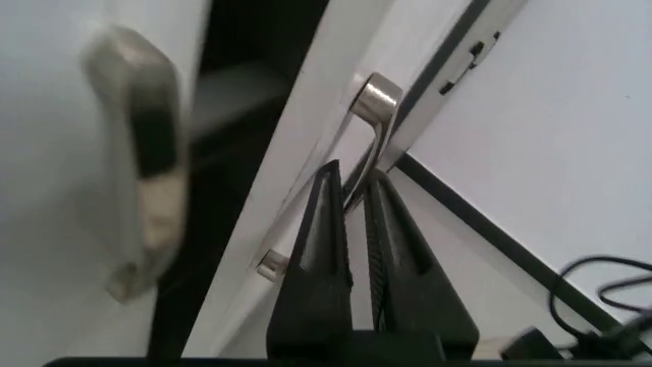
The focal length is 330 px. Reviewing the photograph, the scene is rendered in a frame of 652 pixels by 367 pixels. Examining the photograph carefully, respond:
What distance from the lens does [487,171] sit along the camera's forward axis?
81.5 cm

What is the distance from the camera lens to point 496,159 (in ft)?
2.627
